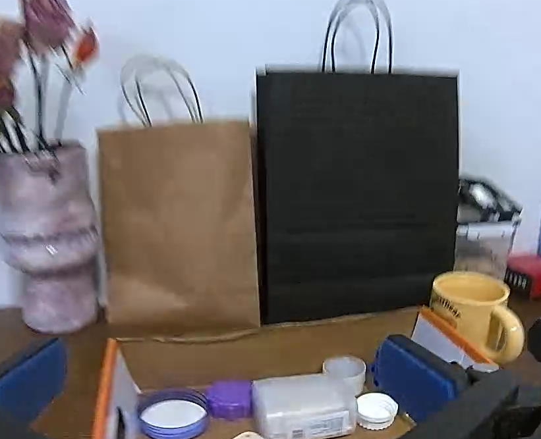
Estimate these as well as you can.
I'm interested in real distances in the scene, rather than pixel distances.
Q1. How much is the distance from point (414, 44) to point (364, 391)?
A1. Approximately 49.1 cm

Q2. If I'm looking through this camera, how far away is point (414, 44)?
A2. Approximately 67.6 cm

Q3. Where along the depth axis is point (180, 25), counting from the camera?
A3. Approximately 63.2 cm

